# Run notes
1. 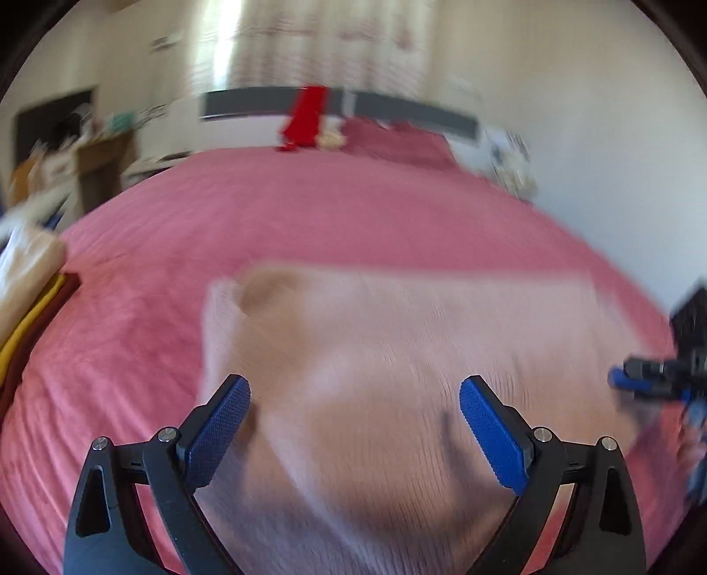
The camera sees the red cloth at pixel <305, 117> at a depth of 143cm.
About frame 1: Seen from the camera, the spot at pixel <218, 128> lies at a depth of 143cm.
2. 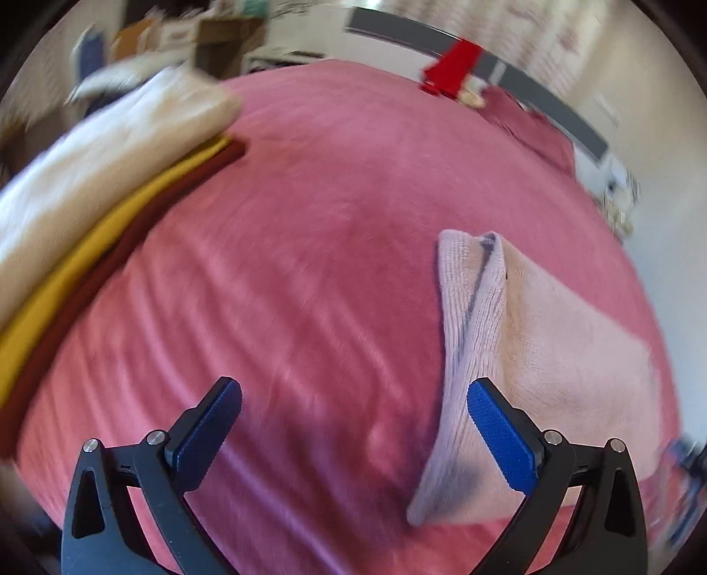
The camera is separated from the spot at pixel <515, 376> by 18cm.
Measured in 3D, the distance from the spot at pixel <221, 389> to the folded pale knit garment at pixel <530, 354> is 23cm.
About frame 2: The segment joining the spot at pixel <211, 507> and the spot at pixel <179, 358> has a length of 9cm.
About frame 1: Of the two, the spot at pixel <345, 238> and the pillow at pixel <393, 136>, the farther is the pillow at pixel <393, 136>.
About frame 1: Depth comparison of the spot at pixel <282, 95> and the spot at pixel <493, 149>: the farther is the spot at pixel <493, 149>.
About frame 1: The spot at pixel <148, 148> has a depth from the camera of 138cm.
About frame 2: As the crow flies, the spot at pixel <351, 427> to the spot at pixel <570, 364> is 22cm.
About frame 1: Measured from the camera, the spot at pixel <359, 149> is 141cm away.
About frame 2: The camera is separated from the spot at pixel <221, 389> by 9cm.
